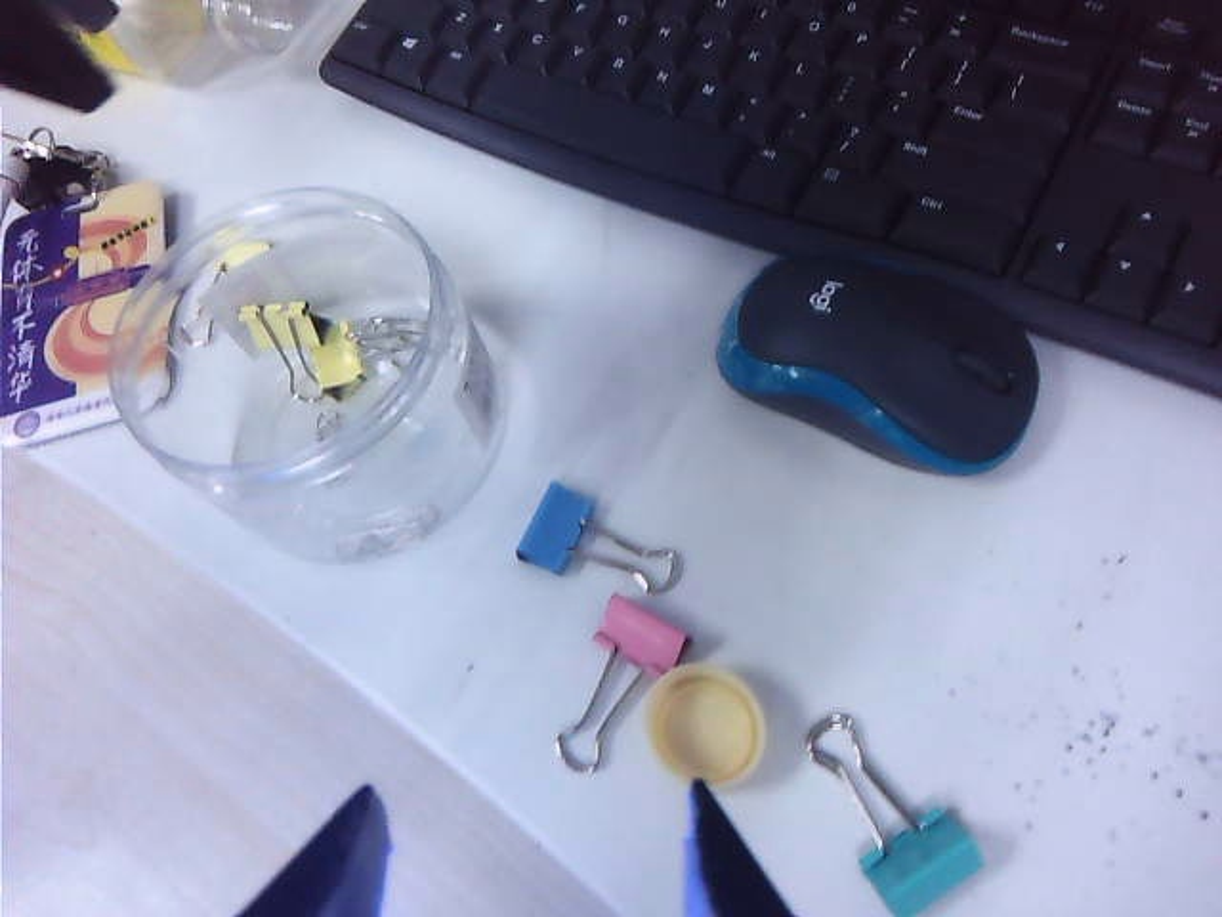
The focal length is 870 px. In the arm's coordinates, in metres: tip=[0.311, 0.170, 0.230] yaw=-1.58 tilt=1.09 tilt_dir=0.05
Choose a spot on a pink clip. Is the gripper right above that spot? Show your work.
Pink clip: at (644, 633)
Going straight down, the gripper lands at: (665, 902)
Error right in the image ≈ -0.004 m
Error up in the image ≈ 0.068 m
Image right, in the arm's axes = (cos(yaw), sin(yaw)) = (cos(-1.58), sin(-1.58)) = (-0.009, -1.000)
Image up, in the arm's axes = (-sin(yaw), cos(yaw)) = (1.000, -0.009)
Move = error right × image right + error up × image up = -0.004 × (-0.009, -1.000) + 0.068 × (1.000, -0.009) = (0.068, 0.003) m
Target = tip + move = (0.311, 0.170) + (0.068, 0.003) = (0.379, 0.173) m
Distance to move = √(0.068² + 0.003²) = 0.068 m
Lined up (within 0.02 m)? 0.068 ≥ 0.02, so no
